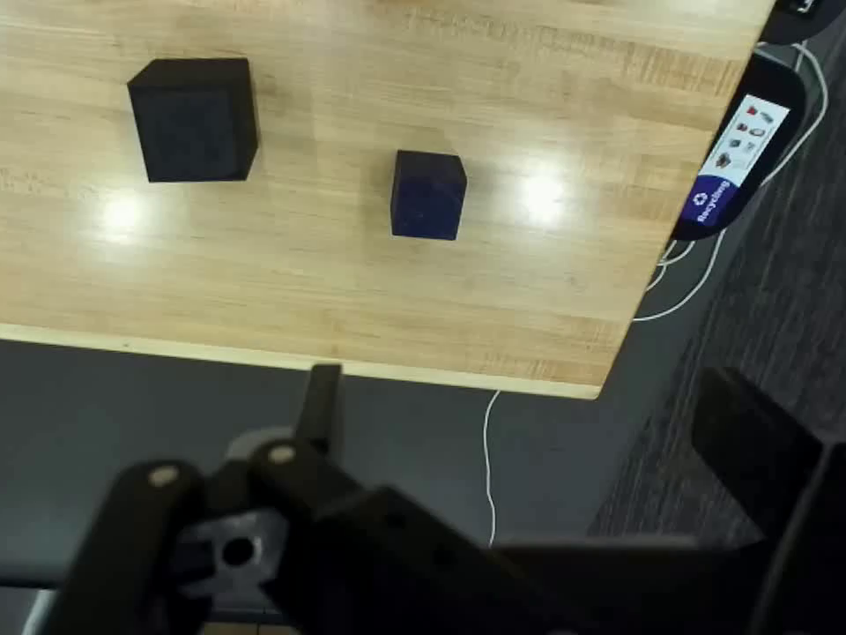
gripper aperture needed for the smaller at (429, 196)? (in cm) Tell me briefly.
Approximately 5.2 centimeters.
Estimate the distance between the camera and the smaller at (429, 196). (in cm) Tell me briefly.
46.6 centimeters from the camera.
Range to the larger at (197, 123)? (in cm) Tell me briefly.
Its depth is about 41.7 centimeters.
